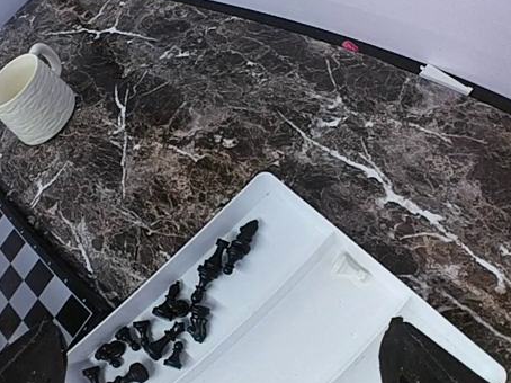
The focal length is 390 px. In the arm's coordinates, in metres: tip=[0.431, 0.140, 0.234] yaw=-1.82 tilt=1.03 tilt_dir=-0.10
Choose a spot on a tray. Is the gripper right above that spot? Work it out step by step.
Tray: pixel (303, 311)
Spot straight below the gripper: (293, 363)
Gap right in the picture ≈ 0.011 m
Gap up in the picture ≈ 0.043 m
Picture right, in the arm's axes = (cos(yaw), sin(yaw)) = (cos(-1.82), sin(-1.82)) = (-0.247, -0.969)
Picture up, in the arm's axes = (-sin(yaw), cos(yaw)) = (0.969, -0.247)
Move = gap right × picture right + gap up × picture up = 0.011 × (-0.247, -0.969) + 0.043 × (0.969, -0.247) = (0.039, -0.021) m
Goal = tip + move = (0.431, 0.140) + (0.039, -0.021) = (0.470, 0.119) m
Length of the move = √(0.039² + (-0.021)²) = 0.044 m
Lined up (within 0.02 m)? 0.044 ≥ 0.02, so no
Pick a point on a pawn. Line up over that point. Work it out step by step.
Pawn: pixel (172, 362)
Spot straight below the gripper: (293, 363)
Gap right in the picture ≈ -0.099 m
Gap up in the picture ≈ 0.003 m
Picture right, in the arm's axes = (cos(yaw), sin(yaw)) = (cos(-1.82), sin(-1.82)) = (-0.247, -0.969)
Picture up, in the arm's axes = (-sin(yaw), cos(yaw)) = (0.969, -0.247)
Move = gap right × picture right + gap up × picture up = -0.099 × (-0.247, -0.969) + 0.003 × (0.969, -0.247) = (0.027, 0.095) m
Goal = tip + move = (0.431, 0.140) + (0.027, 0.095) = (0.458, 0.235) m
Length of the move = √(0.027² + 0.095²) = 0.099 m
Lined up before moving (within 0.02 m)? 0.099 ≥ 0.02, so no
